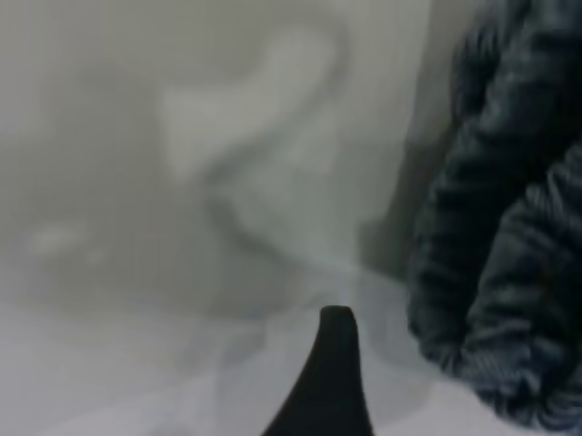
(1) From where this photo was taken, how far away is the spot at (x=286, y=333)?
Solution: 13.7 centimetres
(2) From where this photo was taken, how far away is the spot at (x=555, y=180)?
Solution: 11.4 centimetres
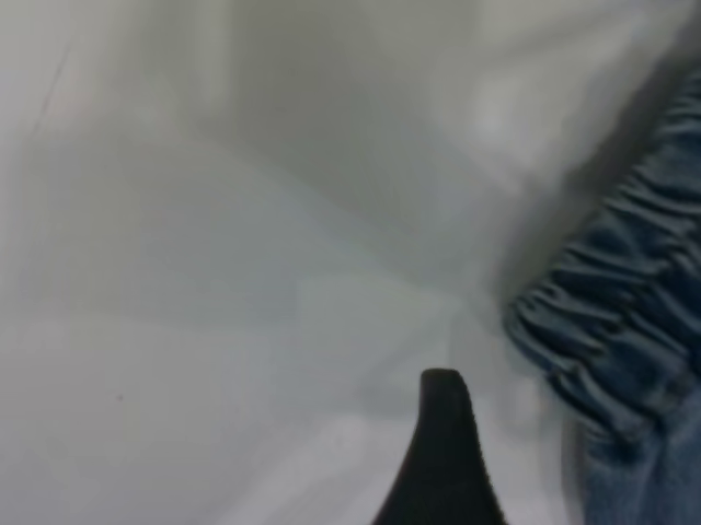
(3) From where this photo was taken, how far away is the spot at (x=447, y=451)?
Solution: 9.6 centimetres
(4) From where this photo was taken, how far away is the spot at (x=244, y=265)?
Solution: 15.0 centimetres
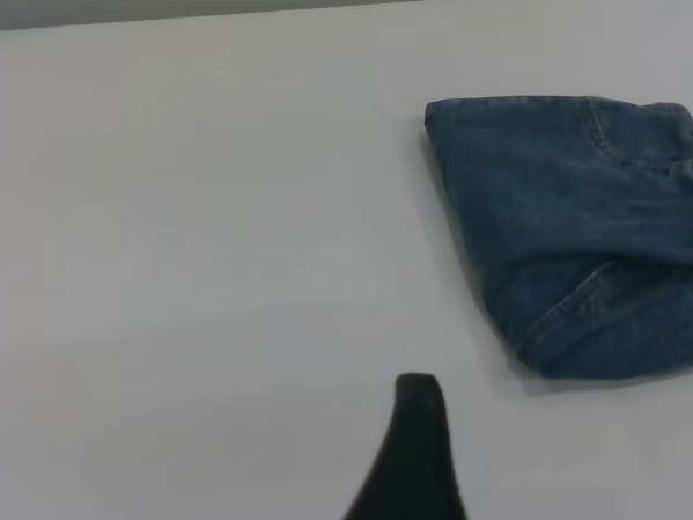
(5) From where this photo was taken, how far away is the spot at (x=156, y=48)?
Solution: 66.1 centimetres
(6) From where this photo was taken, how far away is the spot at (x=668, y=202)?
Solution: 52.5 centimetres
